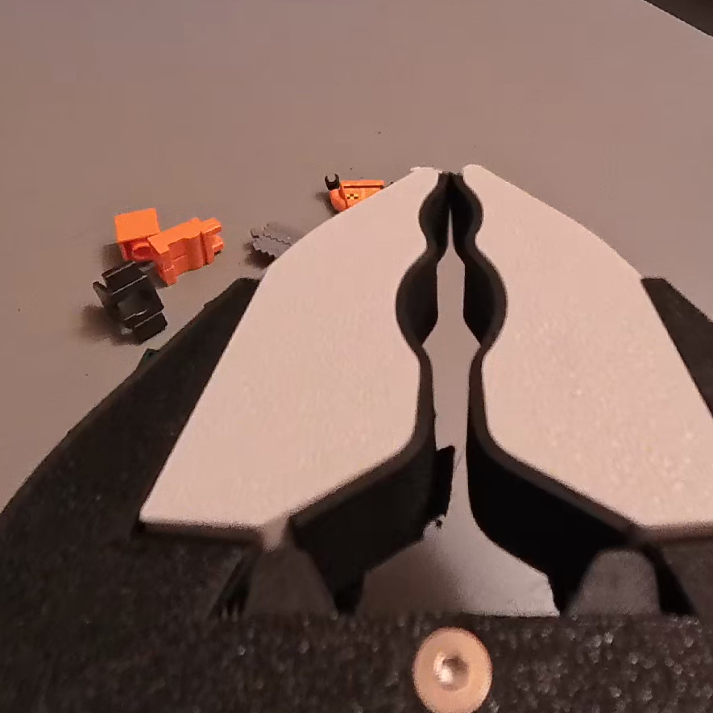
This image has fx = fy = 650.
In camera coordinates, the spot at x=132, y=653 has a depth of 60mm.
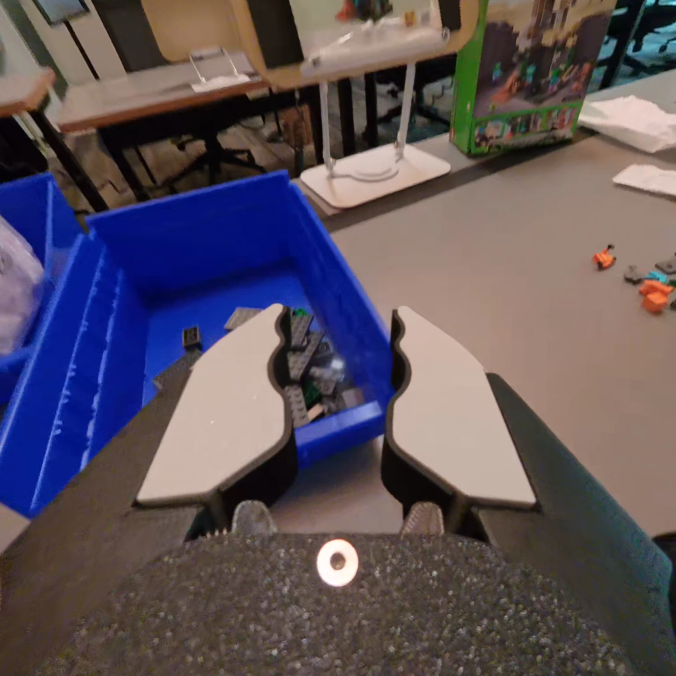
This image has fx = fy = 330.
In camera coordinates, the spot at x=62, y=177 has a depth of 2748mm.
